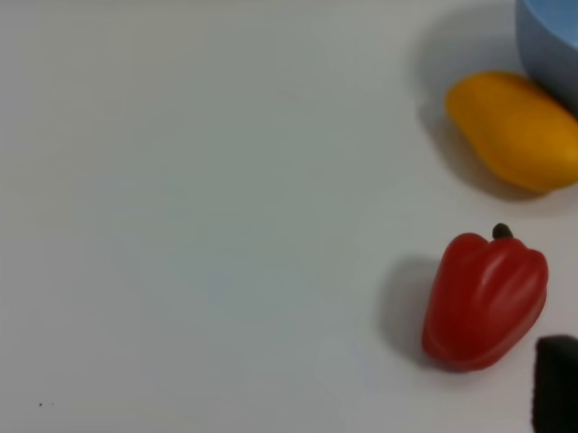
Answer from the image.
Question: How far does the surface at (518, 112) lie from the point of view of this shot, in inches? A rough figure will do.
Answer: I'd say 16 inches.

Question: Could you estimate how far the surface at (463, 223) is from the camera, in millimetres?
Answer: The depth is 406 millimetres.

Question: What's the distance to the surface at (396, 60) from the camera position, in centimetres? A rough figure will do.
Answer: About 51 centimetres.

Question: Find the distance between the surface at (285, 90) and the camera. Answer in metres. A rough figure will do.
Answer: 0.49 metres or so.

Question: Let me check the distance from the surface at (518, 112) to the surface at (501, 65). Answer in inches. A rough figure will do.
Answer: 5 inches or so.

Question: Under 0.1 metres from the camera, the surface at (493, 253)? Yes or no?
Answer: no

